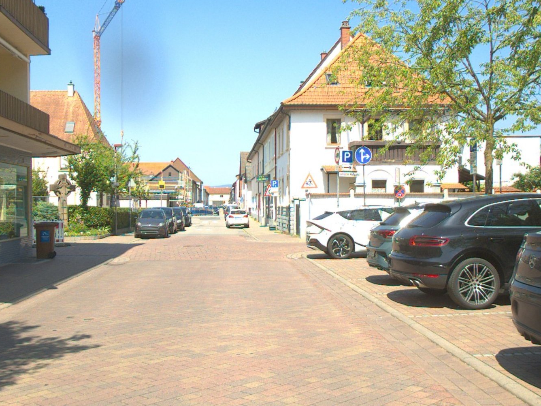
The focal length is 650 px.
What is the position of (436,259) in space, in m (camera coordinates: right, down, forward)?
(2.45, 0.79, 9.77)

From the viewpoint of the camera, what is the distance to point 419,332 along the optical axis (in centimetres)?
818

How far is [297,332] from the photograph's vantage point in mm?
7936

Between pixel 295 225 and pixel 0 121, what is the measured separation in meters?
22.2

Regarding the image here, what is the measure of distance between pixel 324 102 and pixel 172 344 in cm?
2912

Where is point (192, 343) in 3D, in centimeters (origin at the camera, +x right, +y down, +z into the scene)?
(-87, 150, 726)

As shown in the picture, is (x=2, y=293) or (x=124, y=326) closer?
(x=124, y=326)

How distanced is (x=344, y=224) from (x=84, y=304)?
10.8m

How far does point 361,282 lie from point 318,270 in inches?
132

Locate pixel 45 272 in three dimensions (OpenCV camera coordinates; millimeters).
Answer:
(-5388, 1599, 15500)

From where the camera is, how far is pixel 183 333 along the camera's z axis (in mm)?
7916

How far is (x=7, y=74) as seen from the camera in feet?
65.9

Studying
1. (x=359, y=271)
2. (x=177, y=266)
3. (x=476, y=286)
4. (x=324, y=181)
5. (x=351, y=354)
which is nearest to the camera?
(x=351, y=354)

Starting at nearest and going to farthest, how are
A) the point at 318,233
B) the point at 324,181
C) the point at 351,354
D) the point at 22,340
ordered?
the point at 351,354
the point at 22,340
the point at 318,233
the point at 324,181

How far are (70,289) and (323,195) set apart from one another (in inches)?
773

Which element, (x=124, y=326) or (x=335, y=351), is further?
(x=124, y=326)

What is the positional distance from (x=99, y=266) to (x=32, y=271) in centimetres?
225

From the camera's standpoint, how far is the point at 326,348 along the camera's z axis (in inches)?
277

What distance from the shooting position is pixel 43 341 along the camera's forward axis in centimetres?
759

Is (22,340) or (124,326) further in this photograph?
(124,326)

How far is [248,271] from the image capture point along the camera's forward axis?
15.9m

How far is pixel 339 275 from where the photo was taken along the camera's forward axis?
49.1 ft

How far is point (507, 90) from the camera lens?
65.8ft
